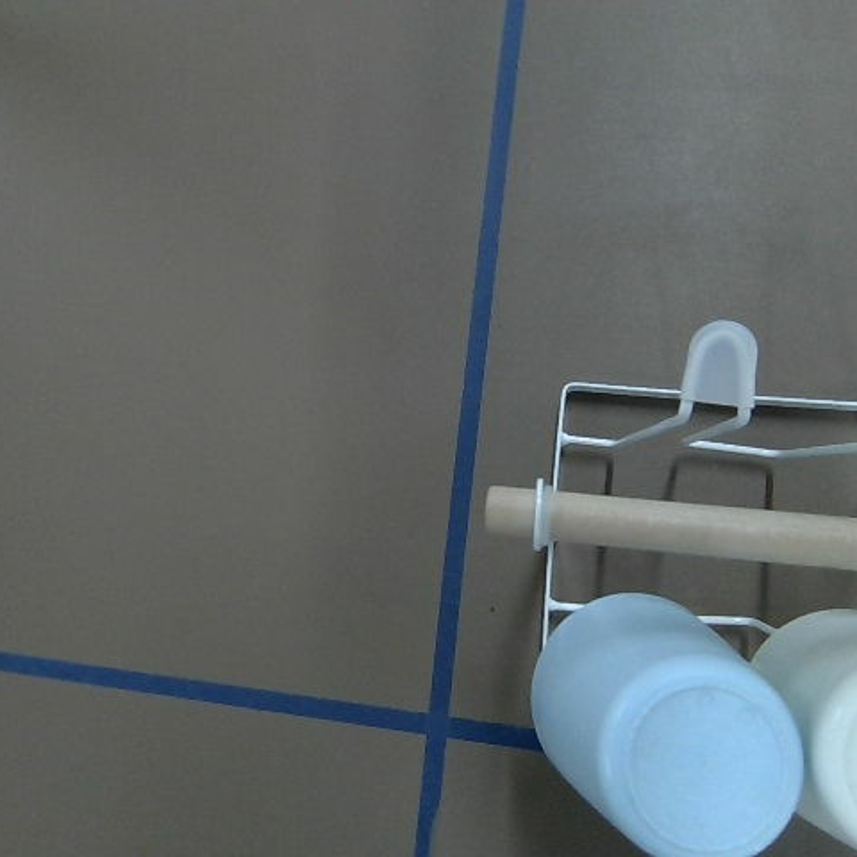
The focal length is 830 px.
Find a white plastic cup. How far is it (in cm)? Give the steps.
Pixel: (657, 722)
Edge pixels: (594, 804), (740, 659)
Size in the image = √((740 − 594)² + (804 − 659)²) = 206 px
Actual size ≈ 5.9 cm
Distance = focal length × actual size ÷ size in the image = 830 × 5.9 ÷ 206 = 23.8 cm
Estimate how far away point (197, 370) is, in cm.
43.9
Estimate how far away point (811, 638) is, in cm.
26.2
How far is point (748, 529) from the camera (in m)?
0.215
